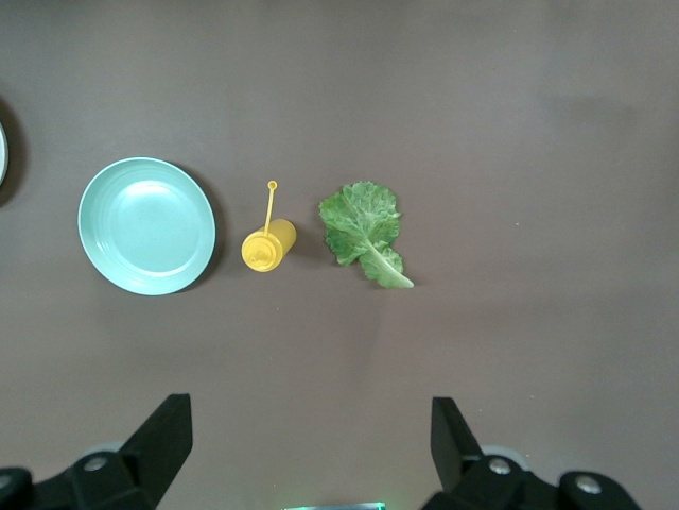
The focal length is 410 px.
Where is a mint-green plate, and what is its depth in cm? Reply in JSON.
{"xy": [144, 215], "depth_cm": 60.3}
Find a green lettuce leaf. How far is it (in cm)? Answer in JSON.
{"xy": [359, 215], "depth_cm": 58.9}
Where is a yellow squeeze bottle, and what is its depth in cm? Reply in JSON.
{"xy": [267, 244], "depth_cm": 46.2}
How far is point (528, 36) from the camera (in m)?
0.56
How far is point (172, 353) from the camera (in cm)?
65.1
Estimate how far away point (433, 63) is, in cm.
56.5
